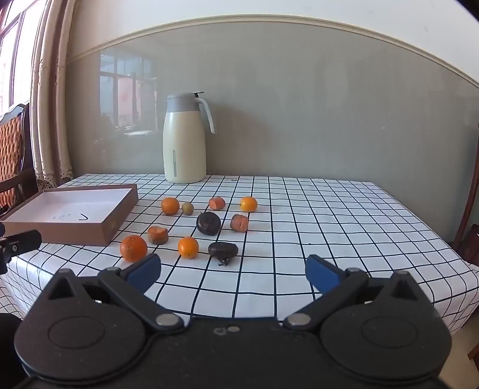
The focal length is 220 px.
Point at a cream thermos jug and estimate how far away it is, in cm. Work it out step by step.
Pixel: (185, 139)
Edge pixels: (162, 137), (205, 137)
Apparent size = 205 - 162 = 43 px
Physical size ≈ 12.8 cm
Distance = focal length * physical size / apparent size = 220 * 12.8 / 43 = 65.5 cm
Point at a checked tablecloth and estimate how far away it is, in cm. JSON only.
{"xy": [329, 215], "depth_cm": 45.2}
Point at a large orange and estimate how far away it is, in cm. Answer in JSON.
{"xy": [133, 247], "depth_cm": 29.6}
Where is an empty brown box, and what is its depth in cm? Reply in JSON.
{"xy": [75, 215], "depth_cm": 43.3}
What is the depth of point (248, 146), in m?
0.717
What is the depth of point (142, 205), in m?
0.509
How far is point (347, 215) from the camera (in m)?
0.451
